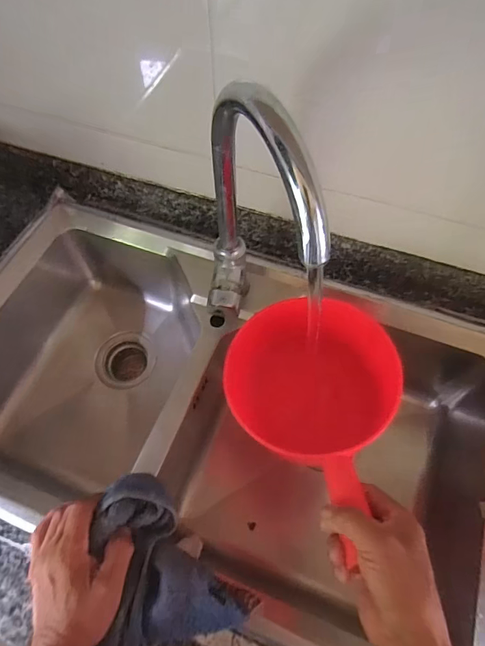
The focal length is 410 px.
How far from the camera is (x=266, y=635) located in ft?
1.351

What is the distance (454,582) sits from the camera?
1.519 feet

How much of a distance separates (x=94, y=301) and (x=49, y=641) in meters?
0.549

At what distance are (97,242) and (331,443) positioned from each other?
0.535 meters

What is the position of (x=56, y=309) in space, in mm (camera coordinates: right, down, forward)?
(-331, -24, 739)

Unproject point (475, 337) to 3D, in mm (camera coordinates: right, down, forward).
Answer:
(317, 20, 564)

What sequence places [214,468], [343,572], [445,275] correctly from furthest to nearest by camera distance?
1. [214,468]
2. [445,275]
3. [343,572]

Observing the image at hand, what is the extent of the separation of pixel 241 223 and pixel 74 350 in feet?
1.237

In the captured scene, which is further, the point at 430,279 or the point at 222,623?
the point at 430,279

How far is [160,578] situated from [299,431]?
0.769 ft

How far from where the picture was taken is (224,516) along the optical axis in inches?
26.32

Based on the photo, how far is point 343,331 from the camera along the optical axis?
521 millimetres

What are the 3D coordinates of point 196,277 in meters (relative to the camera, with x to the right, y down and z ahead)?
(-0.071, -0.070, 0.638)

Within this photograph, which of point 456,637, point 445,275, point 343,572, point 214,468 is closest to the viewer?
point 343,572

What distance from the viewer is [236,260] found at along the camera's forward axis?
0.549 m

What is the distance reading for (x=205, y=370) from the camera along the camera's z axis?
1.860ft

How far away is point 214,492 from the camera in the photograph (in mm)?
664

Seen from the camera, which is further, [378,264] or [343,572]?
[378,264]

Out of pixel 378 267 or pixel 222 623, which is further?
pixel 378 267

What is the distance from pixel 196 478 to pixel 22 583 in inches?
10.42

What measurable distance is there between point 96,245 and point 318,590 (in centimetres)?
65.5

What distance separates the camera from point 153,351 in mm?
755

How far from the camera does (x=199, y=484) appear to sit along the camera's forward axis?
0.647 meters
